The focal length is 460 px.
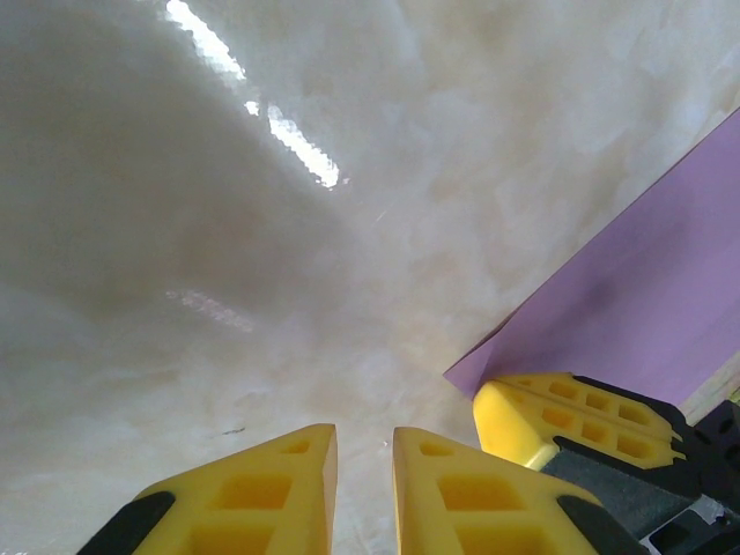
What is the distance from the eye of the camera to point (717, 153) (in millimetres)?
169

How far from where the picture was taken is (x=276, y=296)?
11.1cm

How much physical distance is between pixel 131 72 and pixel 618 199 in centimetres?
15.2

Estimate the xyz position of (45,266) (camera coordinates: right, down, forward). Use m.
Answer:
(-0.057, -0.003, 0.081)

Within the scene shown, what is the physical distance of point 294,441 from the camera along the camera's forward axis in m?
0.083

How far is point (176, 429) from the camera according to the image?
120 mm

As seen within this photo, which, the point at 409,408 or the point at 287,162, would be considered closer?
the point at 287,162

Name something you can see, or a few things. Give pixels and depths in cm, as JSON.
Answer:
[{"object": "paper", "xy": [659, 301], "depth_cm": 22.7}]

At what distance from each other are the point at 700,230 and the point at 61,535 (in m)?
0.263

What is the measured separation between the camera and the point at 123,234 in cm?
8.5

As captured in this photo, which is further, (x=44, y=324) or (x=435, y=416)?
(x=435, y=416)

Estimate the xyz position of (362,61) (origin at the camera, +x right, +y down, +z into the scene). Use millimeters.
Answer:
(0, -42, 87)

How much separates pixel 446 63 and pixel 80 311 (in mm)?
90

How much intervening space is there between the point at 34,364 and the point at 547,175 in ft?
0.444

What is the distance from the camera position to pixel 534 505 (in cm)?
6.2

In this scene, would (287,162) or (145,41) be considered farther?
(287,162)

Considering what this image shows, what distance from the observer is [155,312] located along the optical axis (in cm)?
9.7

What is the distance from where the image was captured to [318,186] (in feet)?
0.322
